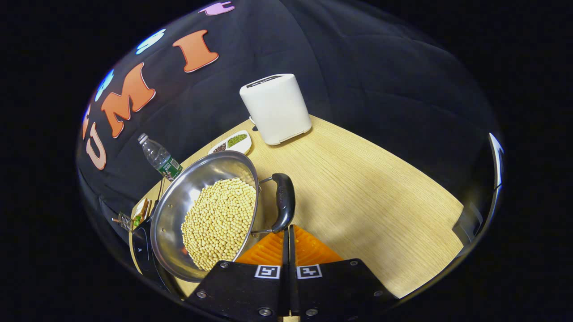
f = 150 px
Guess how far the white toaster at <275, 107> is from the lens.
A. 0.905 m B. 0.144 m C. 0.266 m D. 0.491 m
C
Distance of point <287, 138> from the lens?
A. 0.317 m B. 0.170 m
A
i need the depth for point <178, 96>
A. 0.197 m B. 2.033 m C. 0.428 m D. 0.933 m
C
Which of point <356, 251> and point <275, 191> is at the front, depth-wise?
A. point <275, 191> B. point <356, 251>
B
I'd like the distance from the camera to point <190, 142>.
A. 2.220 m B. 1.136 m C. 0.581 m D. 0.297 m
C
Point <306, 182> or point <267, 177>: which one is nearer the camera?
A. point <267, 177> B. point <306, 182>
B
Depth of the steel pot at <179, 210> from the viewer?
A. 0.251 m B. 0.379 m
A
